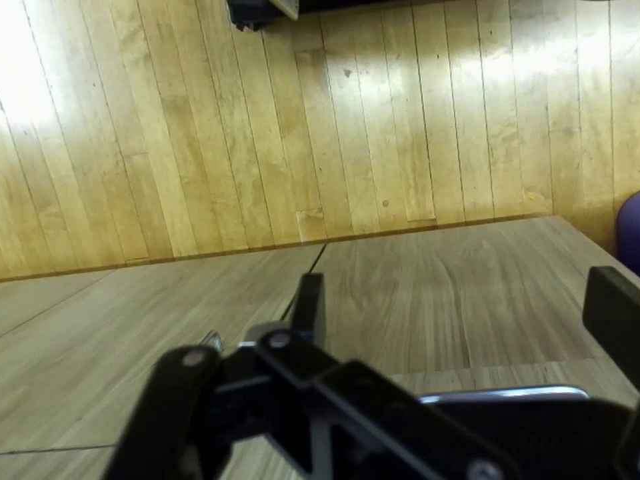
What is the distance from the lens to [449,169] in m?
0.988

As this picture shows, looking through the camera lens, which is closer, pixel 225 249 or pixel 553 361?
pixel 553 361

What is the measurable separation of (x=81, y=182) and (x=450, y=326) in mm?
938

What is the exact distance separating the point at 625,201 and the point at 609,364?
0.666m

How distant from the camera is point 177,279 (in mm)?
902

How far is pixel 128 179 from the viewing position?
3.683 feet

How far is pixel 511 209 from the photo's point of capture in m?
0.982

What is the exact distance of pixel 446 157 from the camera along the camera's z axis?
3.227ft

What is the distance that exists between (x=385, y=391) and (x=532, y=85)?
3.208 feet

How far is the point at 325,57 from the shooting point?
3.223 feet

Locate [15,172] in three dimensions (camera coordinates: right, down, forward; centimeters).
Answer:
(-67.9, -15.2, 116.2)

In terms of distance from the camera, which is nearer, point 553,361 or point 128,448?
point 128,448

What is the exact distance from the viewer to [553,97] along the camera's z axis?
0.916 m

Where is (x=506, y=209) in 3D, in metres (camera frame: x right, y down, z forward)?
(0.386, -0.063, 0.985)

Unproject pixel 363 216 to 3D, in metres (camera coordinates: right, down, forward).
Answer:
(0.095, -0.051, 1.047)

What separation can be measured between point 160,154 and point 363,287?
622 millimetres

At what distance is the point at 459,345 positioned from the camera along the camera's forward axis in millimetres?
483

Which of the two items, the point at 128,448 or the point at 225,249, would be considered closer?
the point at 128,448

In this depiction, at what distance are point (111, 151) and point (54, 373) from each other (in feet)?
2.099

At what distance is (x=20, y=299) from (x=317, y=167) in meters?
0.609

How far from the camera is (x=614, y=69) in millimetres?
883

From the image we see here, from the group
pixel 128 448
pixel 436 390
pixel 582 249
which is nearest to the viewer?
pixel 128 448

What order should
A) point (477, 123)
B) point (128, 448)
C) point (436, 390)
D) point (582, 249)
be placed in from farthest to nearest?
point (477, 123)
point (582, 249)
point (436, 390)
point (128, 448)
